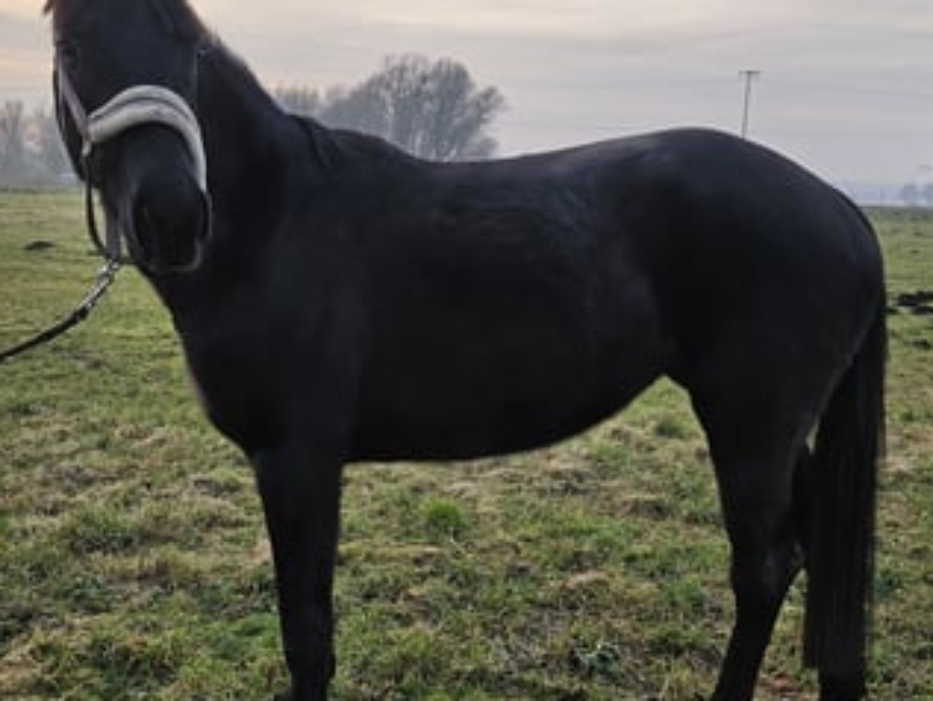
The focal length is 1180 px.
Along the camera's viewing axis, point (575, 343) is 2663 mm out.
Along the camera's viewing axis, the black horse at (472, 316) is 2621 mm out.
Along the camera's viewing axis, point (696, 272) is 2735 mm out.
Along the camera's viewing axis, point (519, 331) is 2636 mm out.
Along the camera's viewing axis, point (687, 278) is 2740 mm out.
